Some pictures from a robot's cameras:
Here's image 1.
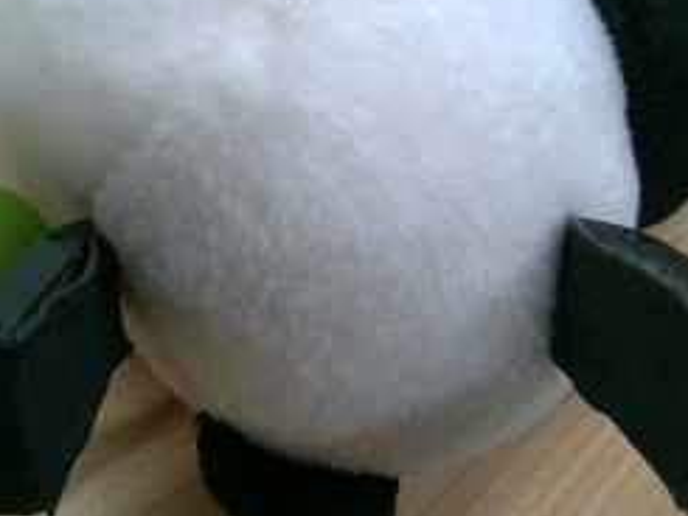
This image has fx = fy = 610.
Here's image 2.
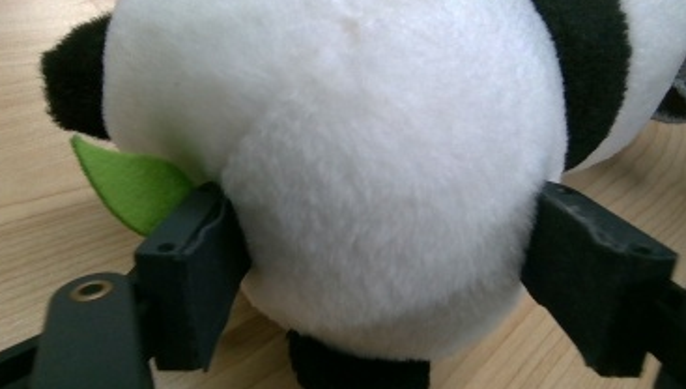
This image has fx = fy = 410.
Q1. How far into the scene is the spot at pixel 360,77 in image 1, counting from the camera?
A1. Roughly 8.1cm

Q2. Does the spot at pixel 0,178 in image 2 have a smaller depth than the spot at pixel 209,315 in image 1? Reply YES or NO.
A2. NO

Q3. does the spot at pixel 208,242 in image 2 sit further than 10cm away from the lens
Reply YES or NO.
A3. NO

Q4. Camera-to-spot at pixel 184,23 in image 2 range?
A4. Roughly 8.1cm

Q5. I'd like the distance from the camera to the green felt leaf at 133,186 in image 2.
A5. Roughly 9.3cm

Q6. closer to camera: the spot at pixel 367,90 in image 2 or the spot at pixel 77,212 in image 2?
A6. The spot at pixel 367,90 in image 2

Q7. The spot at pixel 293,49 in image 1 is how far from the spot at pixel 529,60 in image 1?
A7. Roughly 4.4cm

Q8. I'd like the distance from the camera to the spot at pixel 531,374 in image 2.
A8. Roughly 15.8cm

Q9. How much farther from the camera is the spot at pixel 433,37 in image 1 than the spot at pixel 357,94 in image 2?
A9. 2.2cm

